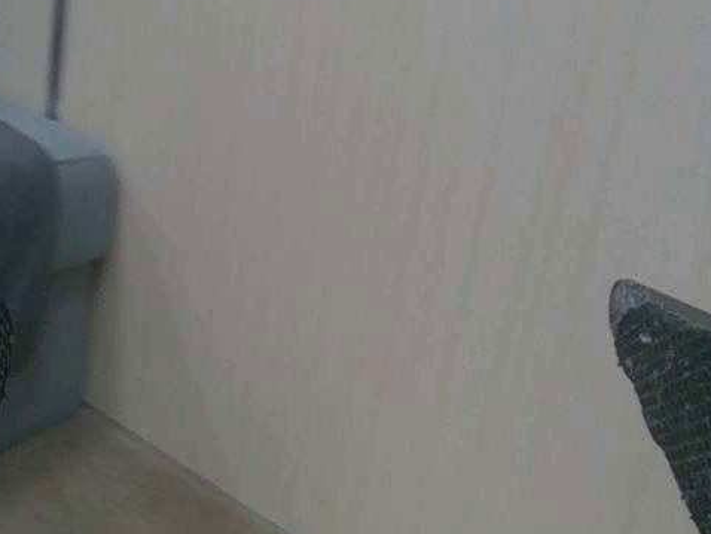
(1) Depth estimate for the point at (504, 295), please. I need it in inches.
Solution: Depth: 28.3 inches.
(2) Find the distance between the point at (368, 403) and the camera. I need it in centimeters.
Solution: Maybe 80.2 centimeters.
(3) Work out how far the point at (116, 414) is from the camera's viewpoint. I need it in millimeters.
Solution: Around 975 millimeters.
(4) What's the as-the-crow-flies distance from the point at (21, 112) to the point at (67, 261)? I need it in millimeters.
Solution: Somewhere around 157 millimeters.
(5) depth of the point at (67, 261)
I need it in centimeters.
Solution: 86.4 centimeters.
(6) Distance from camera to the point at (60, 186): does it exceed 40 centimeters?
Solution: yep
